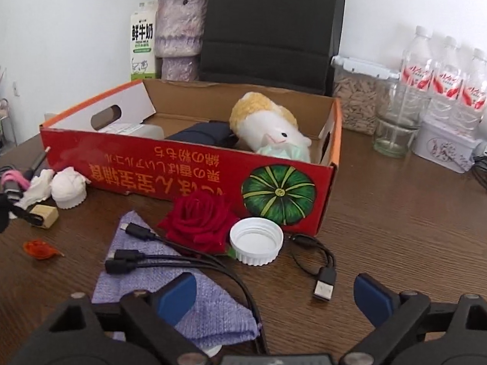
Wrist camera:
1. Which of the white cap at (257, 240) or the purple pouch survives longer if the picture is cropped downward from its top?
The purple pouch.
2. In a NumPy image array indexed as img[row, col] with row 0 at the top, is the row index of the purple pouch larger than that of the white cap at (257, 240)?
Yes.
